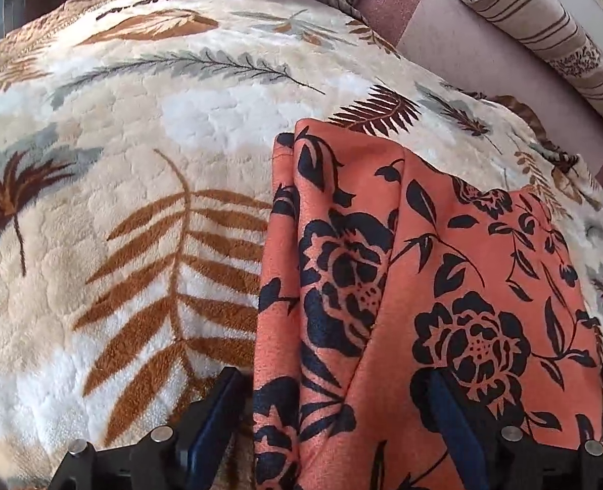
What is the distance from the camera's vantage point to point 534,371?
0.115 meters

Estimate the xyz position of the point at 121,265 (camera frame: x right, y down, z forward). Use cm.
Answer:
(-8.1, 0.6, 12.2)

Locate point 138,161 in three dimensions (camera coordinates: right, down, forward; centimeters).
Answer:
(-9.5, -5.1, 15.9)

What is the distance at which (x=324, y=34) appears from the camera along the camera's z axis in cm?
37.7

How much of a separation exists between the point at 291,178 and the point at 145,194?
0.077 m

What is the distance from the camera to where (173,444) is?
6.5 centimetres

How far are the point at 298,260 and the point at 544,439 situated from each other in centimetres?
15.0

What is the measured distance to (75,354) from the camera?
94 mm

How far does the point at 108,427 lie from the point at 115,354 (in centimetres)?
2.9

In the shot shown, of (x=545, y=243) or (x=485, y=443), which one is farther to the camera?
(x=545, y=243)

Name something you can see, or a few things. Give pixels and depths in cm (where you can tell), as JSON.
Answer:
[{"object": "orange cloth", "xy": [415, 338], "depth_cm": 10.7}, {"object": "striped bolster", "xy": [552, 44]}, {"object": "blanket", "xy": [97, 225], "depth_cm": 12.9}]

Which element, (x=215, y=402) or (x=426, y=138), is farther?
(x=426, y=138)

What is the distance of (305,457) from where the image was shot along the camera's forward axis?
0.079 m

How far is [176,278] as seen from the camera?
12.6cm

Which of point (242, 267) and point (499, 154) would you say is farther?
point (499, 154)

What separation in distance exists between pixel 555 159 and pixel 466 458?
0.686 metres

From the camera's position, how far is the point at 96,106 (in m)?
0.177

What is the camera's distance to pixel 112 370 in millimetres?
97
